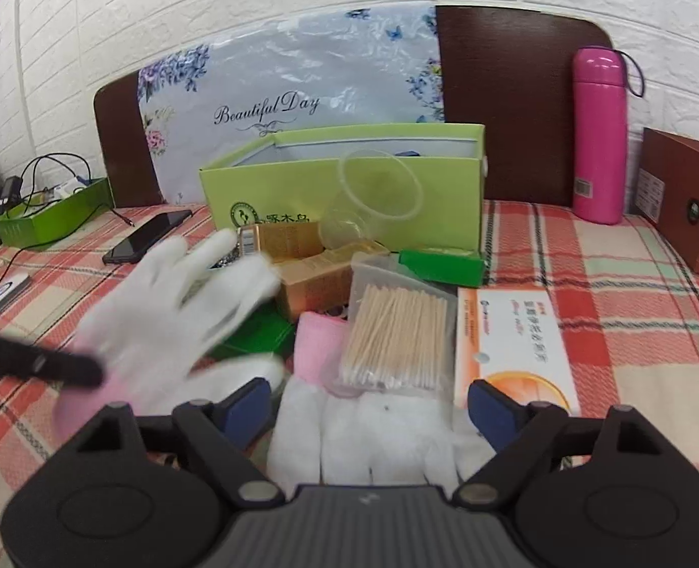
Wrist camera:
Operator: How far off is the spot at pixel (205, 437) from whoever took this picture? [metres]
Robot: 0.072 metres.
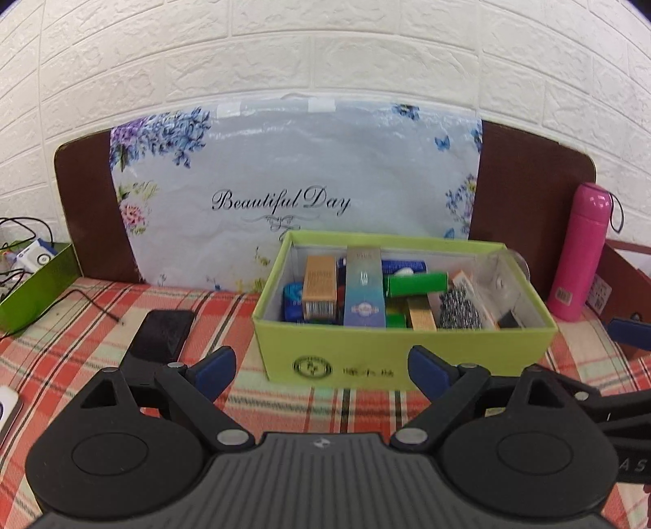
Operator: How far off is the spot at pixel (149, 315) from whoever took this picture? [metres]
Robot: 0.354 metres.
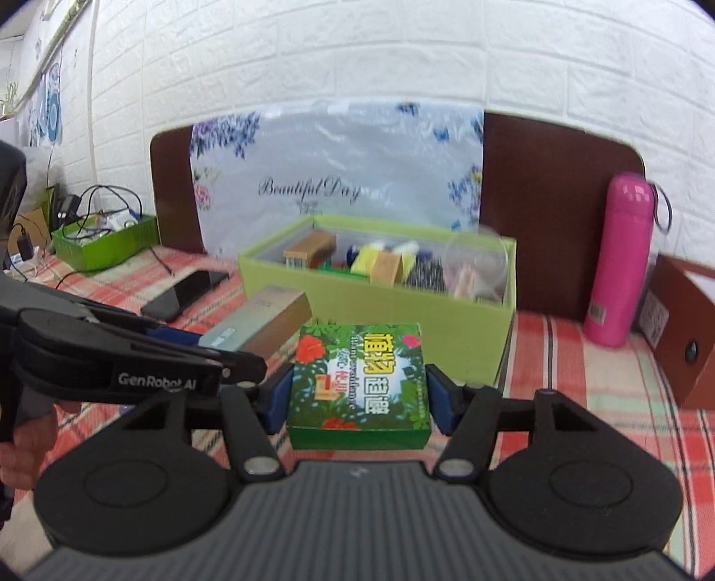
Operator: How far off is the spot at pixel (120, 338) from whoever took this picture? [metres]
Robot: 0.099 metres.
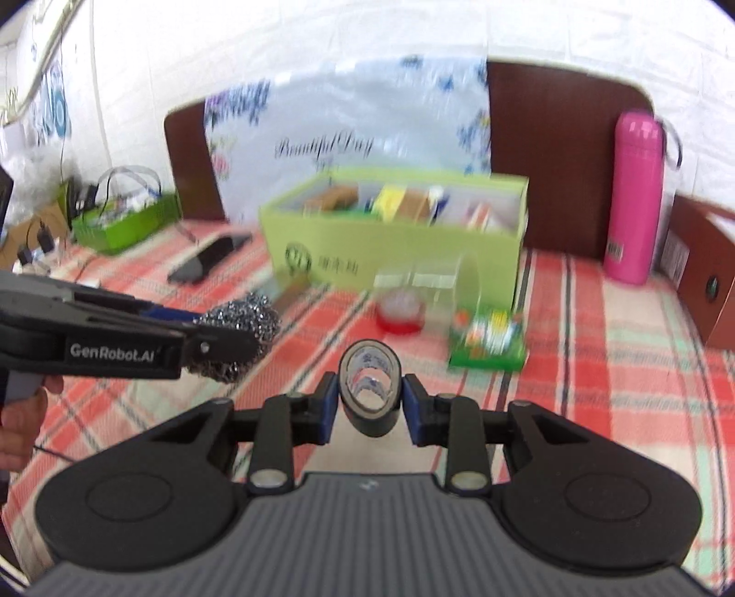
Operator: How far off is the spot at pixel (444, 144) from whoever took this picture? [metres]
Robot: 0.390 metres.
